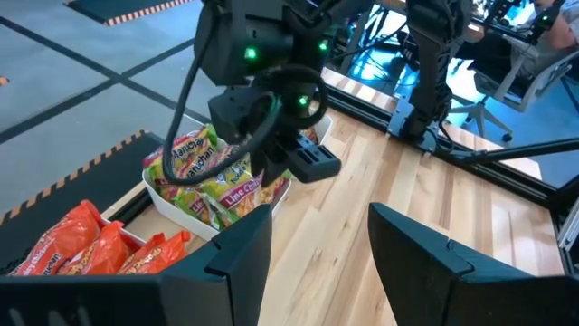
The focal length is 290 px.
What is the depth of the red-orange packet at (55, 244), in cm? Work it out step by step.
Real size ~ 3.8 cm
Edge pixels: (45, 232), (68, 259)
Size in pixels = sqrt((68 - 45)**2 + (259 - 232)**2) = 35 px
Depth = focal length * real size / size in pixels = 290 * 3.8 / 35 = 31.5 cm
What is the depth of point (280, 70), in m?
0.270
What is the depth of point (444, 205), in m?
0.634
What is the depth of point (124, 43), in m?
2.241
